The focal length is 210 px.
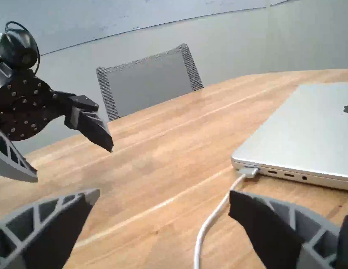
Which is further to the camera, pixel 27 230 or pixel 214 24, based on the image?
pixel 214 24

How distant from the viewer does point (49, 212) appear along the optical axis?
7.8cm

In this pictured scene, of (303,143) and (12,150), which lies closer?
(12,150)

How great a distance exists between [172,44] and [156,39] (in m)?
0.16

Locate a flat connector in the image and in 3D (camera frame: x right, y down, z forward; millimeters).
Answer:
(249, 171), at (71, 34, 188)

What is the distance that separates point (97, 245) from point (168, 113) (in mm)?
407

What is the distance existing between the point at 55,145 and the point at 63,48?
1.35 m

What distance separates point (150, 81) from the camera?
93.0 centimetres

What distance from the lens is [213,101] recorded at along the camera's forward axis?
529 millimetres

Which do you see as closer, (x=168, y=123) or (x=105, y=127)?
(x=105, y=127)

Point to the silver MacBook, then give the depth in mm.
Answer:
(347, 136), 186 mm

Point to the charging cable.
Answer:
(205, 226)

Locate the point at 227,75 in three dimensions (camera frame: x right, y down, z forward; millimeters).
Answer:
(589, -655, 2224)

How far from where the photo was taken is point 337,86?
330 mm

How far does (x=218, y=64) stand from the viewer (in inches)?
84.75

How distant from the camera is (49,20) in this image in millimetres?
1446

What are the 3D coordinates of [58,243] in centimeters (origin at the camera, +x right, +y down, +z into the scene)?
(-4.3, 4.1, 6.9)

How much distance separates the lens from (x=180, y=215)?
17.5cm

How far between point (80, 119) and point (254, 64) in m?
2.50

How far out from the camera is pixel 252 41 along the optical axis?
229.1 centimetres
